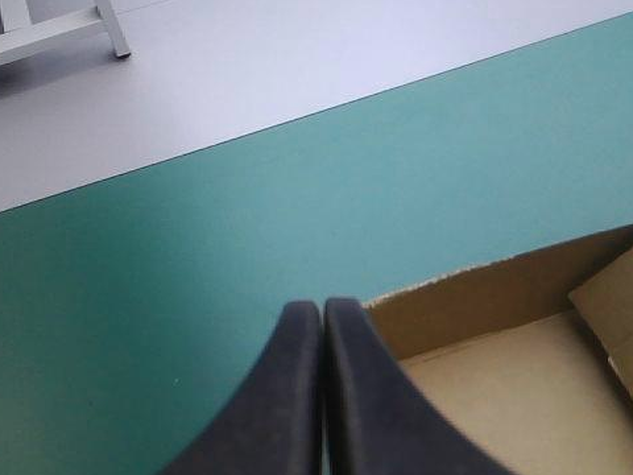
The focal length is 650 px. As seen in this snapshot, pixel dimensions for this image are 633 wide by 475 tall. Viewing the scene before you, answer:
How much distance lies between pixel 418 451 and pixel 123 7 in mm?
2174

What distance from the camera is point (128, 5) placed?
2.017m

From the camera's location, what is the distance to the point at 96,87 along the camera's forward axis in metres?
1.829

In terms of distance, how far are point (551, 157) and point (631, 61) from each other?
0.629 feet

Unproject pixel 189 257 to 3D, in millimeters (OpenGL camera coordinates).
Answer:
(-131, -21, -677)

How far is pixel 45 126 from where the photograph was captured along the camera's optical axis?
1.773m

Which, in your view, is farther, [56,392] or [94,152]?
[94,152]

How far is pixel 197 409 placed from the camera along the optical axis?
0.584 meters

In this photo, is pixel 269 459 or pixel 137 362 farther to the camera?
pixel 137 362

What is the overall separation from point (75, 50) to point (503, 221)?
1.671 metres

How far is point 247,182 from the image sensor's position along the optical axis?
2.387ft

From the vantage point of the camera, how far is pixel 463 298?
1.731 feet

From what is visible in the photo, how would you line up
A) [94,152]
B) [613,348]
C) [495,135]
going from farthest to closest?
[94,152], [495,135], [613,348]

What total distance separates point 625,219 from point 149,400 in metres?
0.481

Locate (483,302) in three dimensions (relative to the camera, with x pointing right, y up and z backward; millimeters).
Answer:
(136, -53, -541)

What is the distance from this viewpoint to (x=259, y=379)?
9.0 centimetres

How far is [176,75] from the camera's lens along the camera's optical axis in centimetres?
178.9

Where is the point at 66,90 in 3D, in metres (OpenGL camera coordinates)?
(-0.717, 0.423, -1.847)

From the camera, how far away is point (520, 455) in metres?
0.532

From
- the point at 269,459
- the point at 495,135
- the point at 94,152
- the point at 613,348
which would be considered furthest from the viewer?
the point at 94,152

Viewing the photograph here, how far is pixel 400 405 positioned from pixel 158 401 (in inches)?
21.38

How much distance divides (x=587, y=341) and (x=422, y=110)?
32.3cm

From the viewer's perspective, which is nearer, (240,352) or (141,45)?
(240,352)
